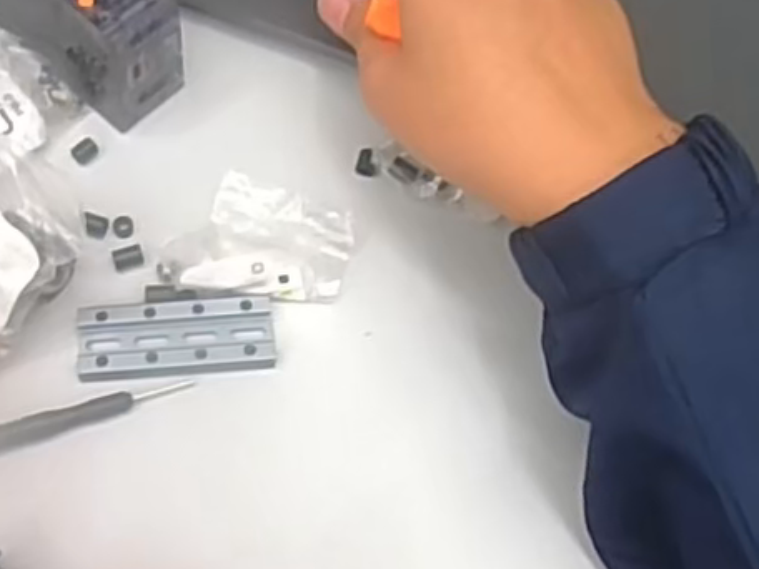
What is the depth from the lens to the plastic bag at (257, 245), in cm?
34.1
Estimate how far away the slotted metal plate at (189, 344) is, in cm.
33.0
